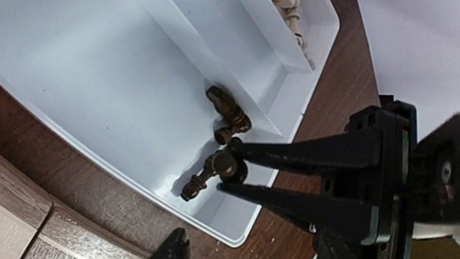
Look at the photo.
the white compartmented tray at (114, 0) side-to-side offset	Left 0.09 m
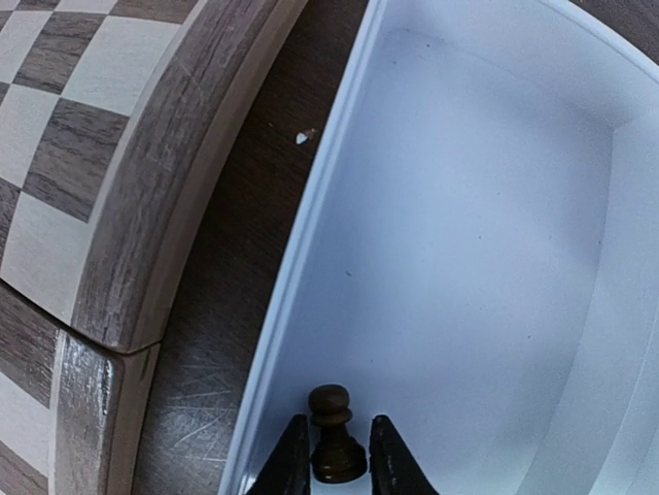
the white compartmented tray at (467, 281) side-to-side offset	Right 0.04 m
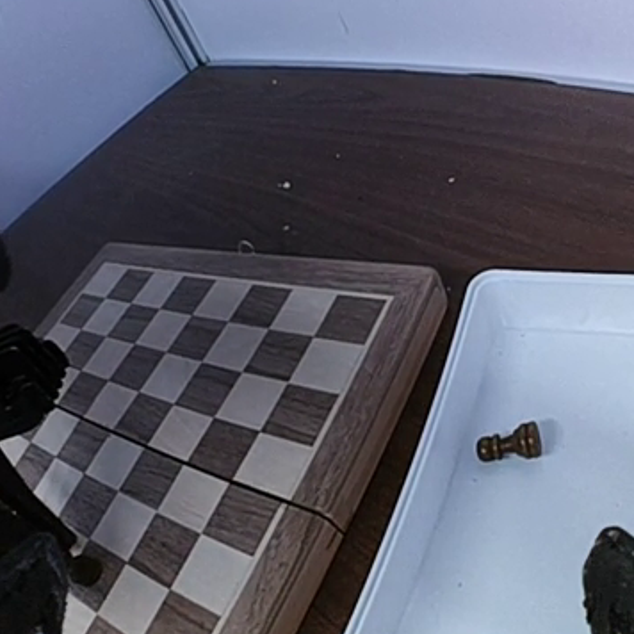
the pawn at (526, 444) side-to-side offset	Right 0.09 m
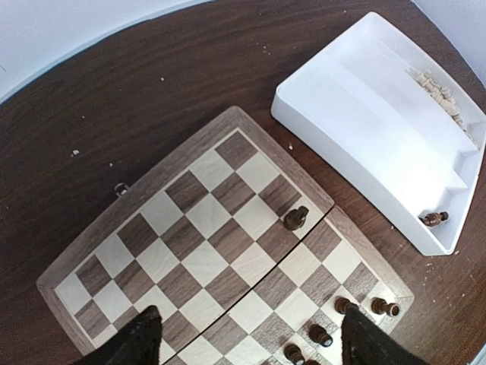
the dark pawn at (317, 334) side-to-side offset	Right 0.06 m
